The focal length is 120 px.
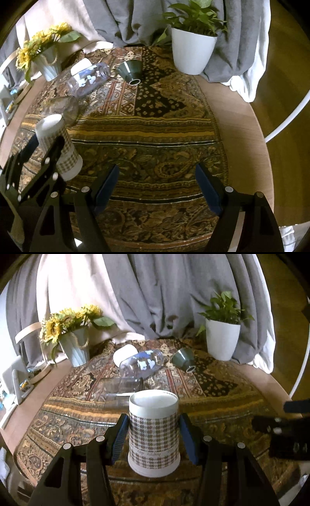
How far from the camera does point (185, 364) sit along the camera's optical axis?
32.1cm

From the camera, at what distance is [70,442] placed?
0.556ft

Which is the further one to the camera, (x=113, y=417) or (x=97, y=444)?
(x=113, y=417)

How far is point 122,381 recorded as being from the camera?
0.225 meters

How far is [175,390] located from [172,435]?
18.2 centimetres

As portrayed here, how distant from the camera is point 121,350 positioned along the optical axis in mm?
364

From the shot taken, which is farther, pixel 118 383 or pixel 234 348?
pixel 234 348

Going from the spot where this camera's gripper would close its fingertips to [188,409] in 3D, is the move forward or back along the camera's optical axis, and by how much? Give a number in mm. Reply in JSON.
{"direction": "forward", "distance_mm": 98}

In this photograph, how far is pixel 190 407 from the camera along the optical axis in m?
0.232

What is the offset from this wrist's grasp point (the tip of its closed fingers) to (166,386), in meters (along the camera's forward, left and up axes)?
(0.164, -0.032, 0.032)

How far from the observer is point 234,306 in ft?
1.009

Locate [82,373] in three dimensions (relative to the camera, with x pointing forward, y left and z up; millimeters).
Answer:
(392, 269, 47)

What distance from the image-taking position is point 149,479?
0.127m

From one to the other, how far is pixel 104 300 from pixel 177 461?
59.9cm

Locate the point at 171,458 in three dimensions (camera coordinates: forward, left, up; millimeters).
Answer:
(106, -18, -76)

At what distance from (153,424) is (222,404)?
198 mm

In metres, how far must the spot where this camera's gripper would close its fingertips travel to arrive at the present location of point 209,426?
0.125

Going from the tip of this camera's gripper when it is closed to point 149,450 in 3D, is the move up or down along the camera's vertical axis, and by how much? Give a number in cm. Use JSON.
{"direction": "down", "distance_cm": 2.6}

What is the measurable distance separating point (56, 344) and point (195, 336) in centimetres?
58.1

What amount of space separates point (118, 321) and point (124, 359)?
0.262 metres

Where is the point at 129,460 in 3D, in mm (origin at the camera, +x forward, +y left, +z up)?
(112, 26, -84)

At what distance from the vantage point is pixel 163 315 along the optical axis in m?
0.455

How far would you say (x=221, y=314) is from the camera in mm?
314

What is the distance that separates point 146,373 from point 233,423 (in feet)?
0.759

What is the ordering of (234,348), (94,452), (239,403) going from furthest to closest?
(234,348) → (239,403) → (94,452)

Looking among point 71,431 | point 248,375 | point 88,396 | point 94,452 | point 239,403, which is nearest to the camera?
point 94,452

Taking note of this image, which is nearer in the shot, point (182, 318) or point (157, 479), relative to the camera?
point (157, 479)
